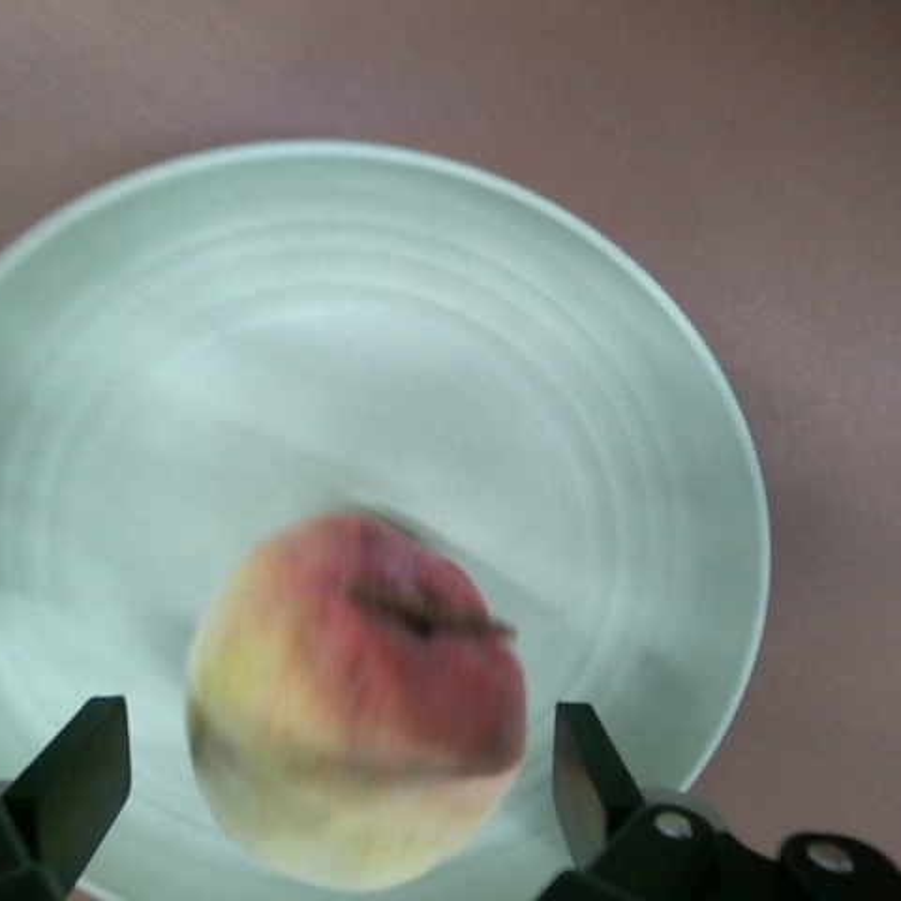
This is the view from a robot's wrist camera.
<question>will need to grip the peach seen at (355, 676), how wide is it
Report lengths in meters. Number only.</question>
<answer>0.077</answer>
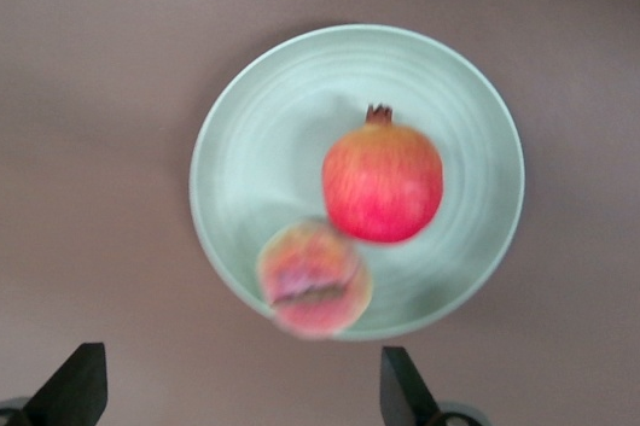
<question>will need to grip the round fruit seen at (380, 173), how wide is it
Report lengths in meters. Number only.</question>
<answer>0.073</answer>
